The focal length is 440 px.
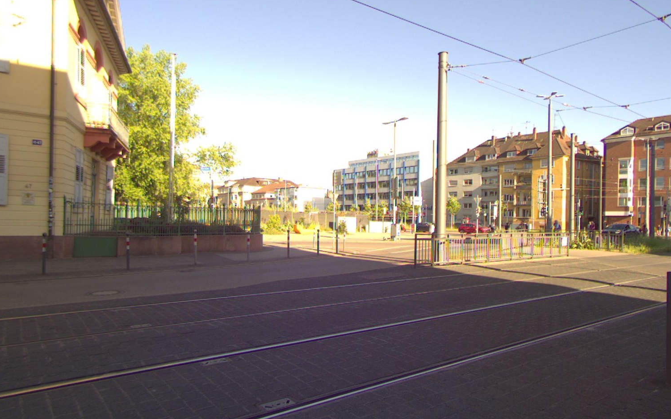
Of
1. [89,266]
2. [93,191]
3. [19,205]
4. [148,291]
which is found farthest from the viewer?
[93,191]

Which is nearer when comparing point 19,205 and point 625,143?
point 19,205

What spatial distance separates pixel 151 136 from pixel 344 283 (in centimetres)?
4640

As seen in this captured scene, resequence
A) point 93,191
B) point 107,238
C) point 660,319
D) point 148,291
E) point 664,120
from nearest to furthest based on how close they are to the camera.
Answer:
1. point 660,319
2. point 148,291
3. point 107,238
4. point 93,191
5. point 664,120

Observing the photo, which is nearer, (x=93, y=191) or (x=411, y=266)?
(x=411, y=266)

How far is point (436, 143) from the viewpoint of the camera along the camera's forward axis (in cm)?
1401

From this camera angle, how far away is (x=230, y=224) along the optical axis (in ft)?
60.1

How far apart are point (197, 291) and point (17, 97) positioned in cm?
984

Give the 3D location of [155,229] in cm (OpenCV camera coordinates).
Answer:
(-647, 71, 1543)

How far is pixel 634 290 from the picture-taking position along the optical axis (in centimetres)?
912

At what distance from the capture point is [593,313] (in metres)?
6.91

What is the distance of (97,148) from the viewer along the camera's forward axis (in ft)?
61.4

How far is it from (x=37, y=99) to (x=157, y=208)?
241 inches

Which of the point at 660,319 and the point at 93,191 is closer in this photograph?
the point at 660,319

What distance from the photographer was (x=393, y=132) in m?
34.0

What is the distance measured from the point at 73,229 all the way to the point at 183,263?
4273mm

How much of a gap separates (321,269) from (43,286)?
649cm

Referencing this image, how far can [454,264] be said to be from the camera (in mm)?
13059

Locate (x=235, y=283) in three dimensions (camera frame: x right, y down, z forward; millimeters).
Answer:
(-2002, 1432, 8664)

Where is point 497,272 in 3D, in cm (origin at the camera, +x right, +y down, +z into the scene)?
(421, 158, 1170)

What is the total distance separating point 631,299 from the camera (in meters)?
8.11

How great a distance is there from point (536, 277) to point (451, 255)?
541 centimetres

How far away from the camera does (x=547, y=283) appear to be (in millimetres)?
9754
